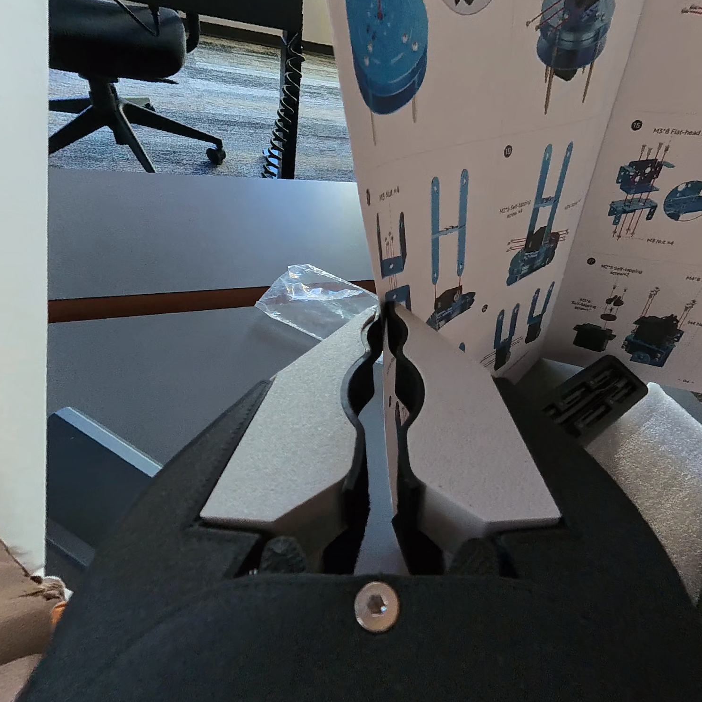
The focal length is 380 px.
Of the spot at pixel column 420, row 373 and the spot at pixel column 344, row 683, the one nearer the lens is the spot at pixel column 344, row 683.
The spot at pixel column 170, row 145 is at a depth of 1623 millimeters.
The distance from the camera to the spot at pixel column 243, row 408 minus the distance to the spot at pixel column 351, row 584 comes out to 38 millimeters.
